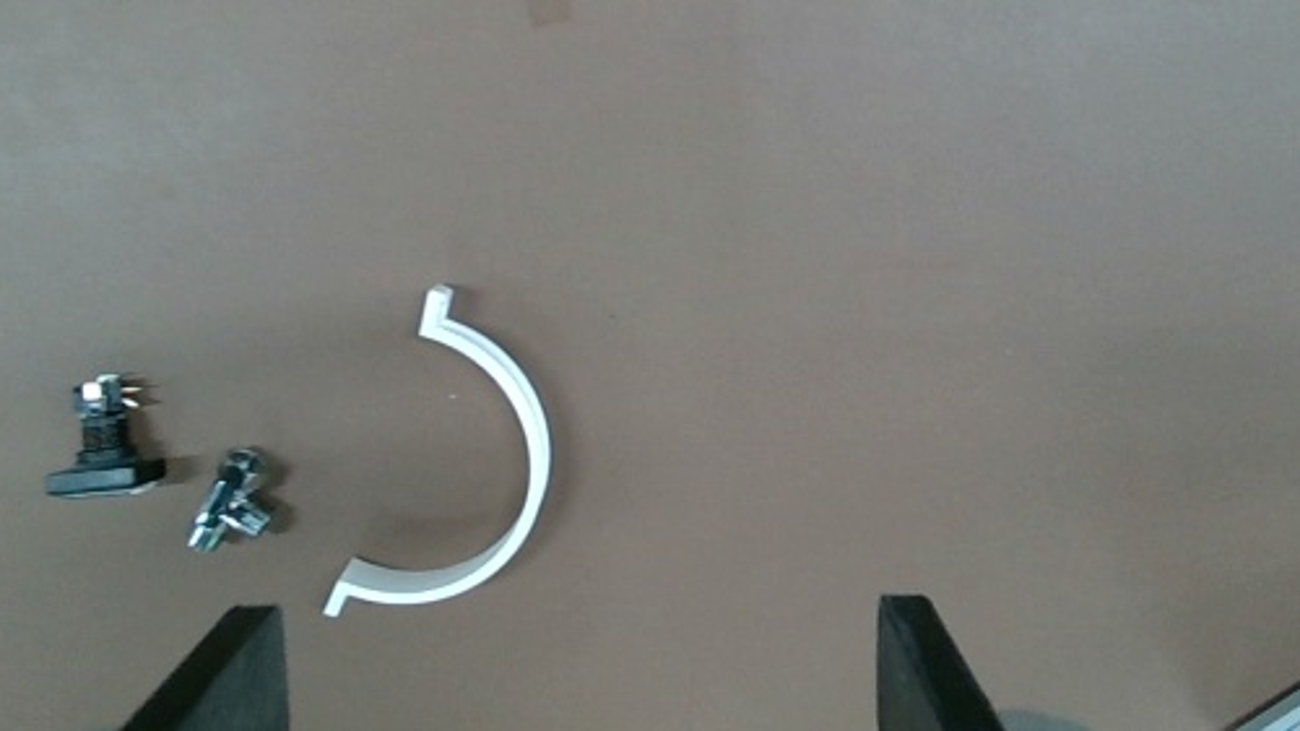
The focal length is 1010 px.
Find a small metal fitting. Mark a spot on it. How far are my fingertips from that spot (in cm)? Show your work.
Where the fingertips would meet: pixel (587, 624), depth ≈ 16.4 cm
Small metal fitting: pixel (230, 505), depth ≈ 56.0 cm
Forward = object depth − fingertip depth = 56.0 − 16.4 = 39.6 cm
Right of the fingertips ≈ -22.4 cm
Down from the fingertips ≈ 8.5 cm
Total distance = √(forward² + right² + down²) = √(39.6² + (-22.4)² + 8.5²) = 46.3 cm
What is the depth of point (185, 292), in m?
0.560
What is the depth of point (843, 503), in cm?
56.0
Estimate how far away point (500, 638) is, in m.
0.575
